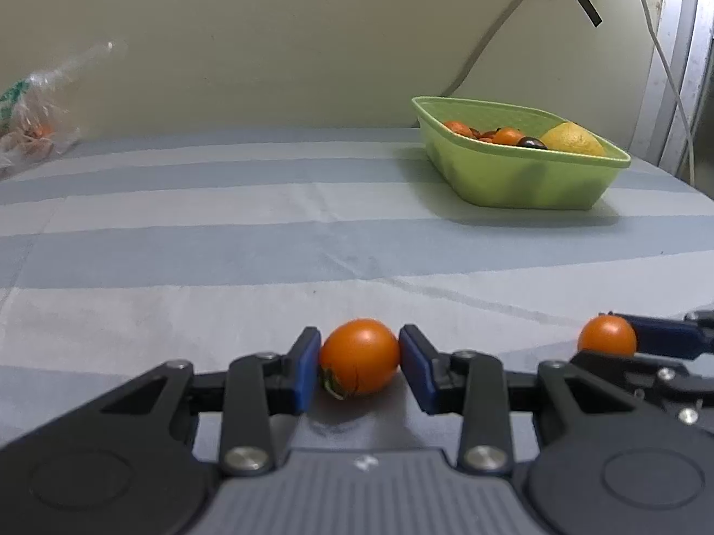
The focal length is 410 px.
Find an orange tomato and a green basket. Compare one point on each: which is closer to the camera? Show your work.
Orange tomato: at (360, 356), depth ≈ 14.2 cm
Green basket: at (520, 179), depth ≈ 28.8 cm
Compare the depths: 14.2 < 28.8
Closer: orange tomato
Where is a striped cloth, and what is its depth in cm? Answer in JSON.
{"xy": [193, 250], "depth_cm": 23.4}
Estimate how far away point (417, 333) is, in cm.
14.4
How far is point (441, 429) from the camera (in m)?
0.15
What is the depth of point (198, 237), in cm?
24.6
